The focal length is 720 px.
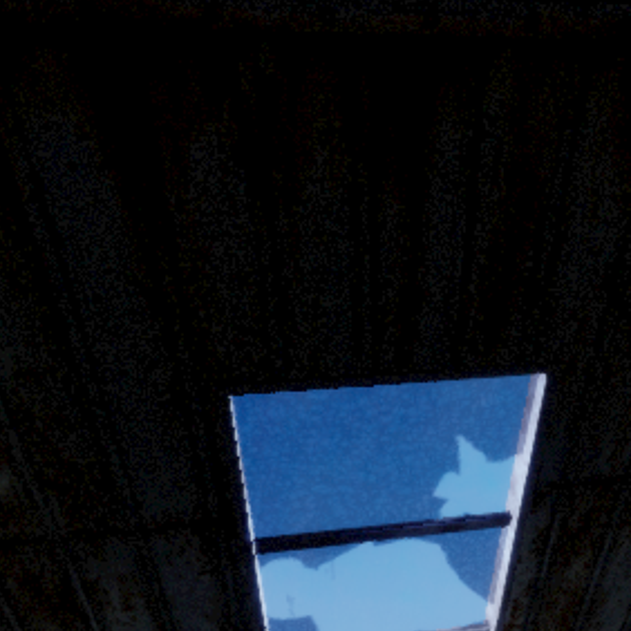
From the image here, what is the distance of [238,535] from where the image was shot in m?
4.72

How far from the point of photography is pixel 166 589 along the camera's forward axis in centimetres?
495

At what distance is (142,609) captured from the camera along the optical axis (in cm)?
504

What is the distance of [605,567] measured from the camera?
5.26m

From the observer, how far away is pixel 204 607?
16.7 ft

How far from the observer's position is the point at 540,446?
4.44 metres

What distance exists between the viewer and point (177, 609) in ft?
16.6

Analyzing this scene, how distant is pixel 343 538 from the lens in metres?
4.92

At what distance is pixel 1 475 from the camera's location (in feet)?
14.1
